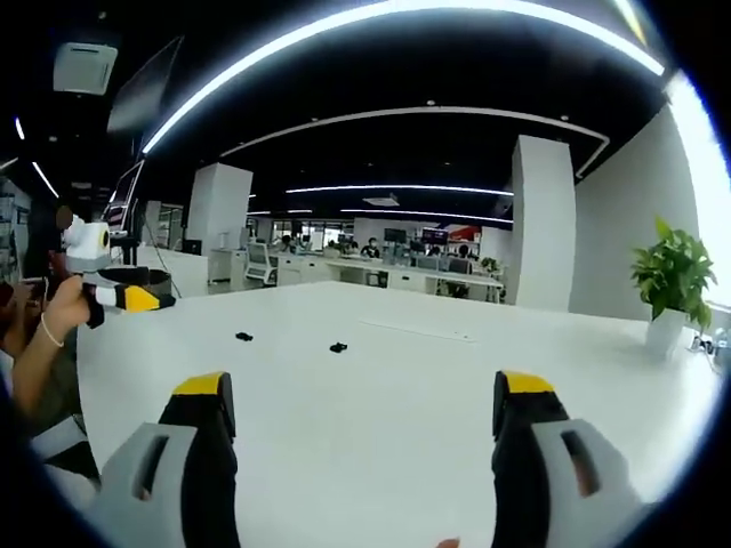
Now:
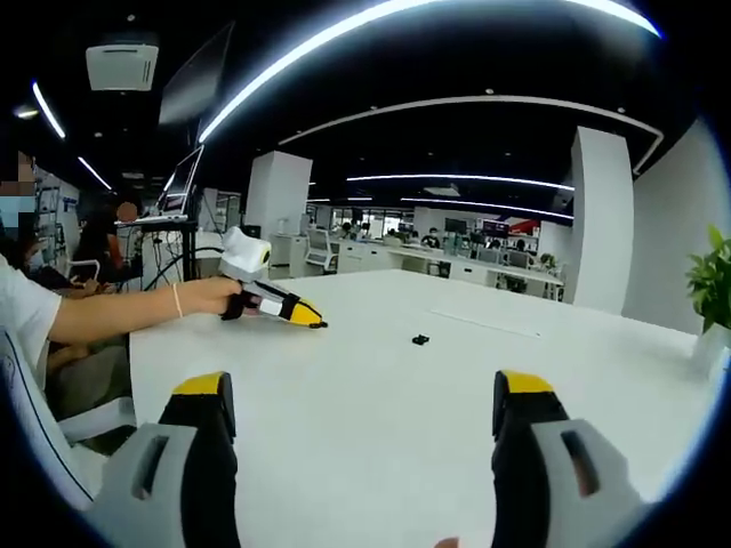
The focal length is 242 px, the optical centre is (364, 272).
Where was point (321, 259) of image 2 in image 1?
[260, 273]
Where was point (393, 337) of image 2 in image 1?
[314, 347]
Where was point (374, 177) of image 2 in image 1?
[313, 189]
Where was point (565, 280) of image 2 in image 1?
[507, 282]
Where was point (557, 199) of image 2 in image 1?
[499, 205]
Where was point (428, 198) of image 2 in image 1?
[368, 208]
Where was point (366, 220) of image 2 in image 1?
[306, 233]
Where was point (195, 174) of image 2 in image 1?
[136, 187]
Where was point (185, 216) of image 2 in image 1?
[125, 231]
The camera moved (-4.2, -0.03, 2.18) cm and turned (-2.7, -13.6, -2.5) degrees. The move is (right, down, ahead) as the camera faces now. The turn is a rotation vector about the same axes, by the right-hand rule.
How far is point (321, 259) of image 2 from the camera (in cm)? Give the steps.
In image 1: (260, 273)
Lens distortion: too large to triangulate
Estimated depth ≈ 351.4 cm
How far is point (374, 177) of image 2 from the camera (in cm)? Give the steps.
In image 1: (313, 189)
Lens distortion: small
Without the rotation = (313, 189) rotated by (2.7, 13.6, 2.5) degrees = (375, 177)
Disparity in x = 375 - 374 = 1 px, too small to triangulate
Estimated depth ≈ 522.3 cm
